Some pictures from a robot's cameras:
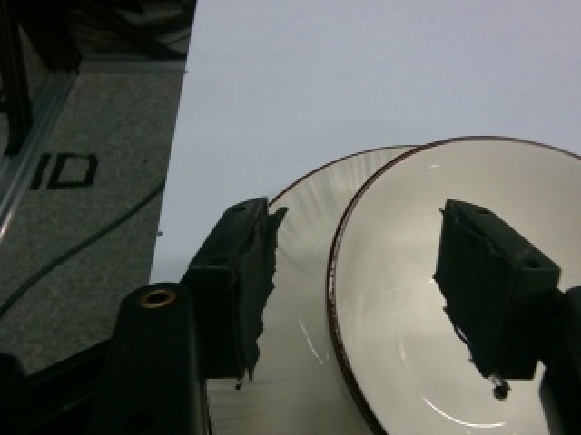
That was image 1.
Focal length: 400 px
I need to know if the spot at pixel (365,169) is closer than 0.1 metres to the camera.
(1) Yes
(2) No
2
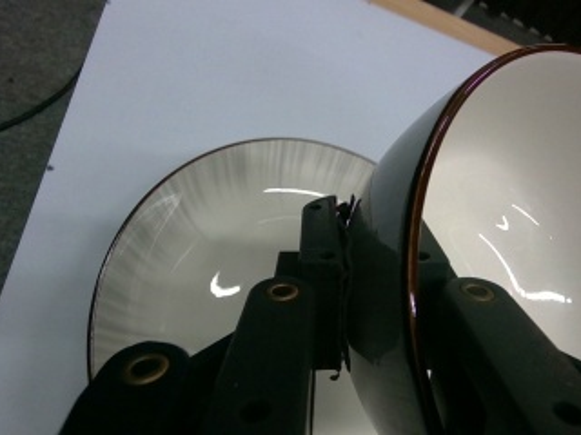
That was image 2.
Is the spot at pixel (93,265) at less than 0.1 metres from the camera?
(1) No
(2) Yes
1
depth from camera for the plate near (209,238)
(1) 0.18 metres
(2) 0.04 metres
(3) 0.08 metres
1
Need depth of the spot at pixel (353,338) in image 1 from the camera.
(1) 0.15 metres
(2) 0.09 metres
1
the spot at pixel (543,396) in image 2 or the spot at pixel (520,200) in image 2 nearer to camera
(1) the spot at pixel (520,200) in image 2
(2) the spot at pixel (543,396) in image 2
2
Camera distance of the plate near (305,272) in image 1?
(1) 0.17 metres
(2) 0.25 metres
1
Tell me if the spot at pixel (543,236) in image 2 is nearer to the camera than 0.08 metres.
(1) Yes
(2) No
2
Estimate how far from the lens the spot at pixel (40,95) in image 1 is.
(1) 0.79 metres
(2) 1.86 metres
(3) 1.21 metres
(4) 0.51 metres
3
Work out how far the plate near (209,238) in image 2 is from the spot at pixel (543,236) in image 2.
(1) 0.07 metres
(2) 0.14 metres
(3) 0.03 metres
2
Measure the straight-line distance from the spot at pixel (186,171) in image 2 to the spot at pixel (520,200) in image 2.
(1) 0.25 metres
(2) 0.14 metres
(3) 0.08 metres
2
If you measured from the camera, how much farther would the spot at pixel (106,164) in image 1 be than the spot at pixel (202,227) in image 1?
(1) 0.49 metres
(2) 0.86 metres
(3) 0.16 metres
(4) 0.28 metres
2
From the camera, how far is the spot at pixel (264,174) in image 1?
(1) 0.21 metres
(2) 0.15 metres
1
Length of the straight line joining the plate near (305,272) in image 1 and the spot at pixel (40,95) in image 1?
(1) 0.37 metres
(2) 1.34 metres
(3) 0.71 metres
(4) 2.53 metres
2
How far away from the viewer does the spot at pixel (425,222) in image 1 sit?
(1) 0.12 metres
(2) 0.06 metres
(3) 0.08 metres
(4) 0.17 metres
4
